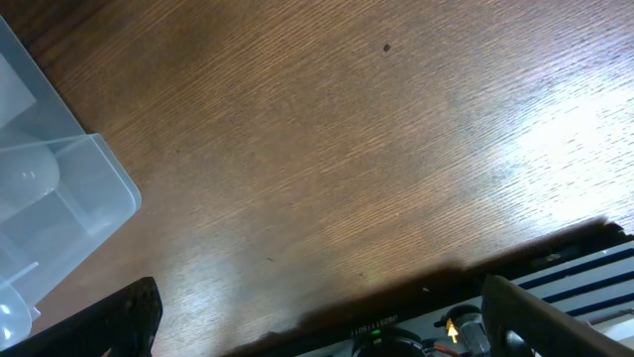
the surface at <30, 116> depth estimate = 26.4 cm
the surface at <385, 18> distance from viewpoint = 20.9 cm
the surface at <158, 50> z-depth = 23.6 cm
the surface at <295, 211> distance to camera = 26.9 cm
depth at the surface at <558, 226> = 24.4 cm
the surface at <122, 153> distance from lens = 27.1 cm
dist the surface at <433, 233> to the surface at <295, 211> = 11.3 cm
